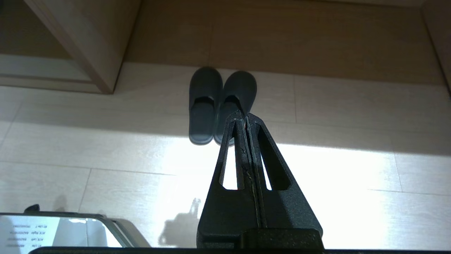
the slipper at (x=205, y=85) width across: 8.9 centimeters
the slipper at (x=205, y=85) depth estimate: 73.2 centimeters
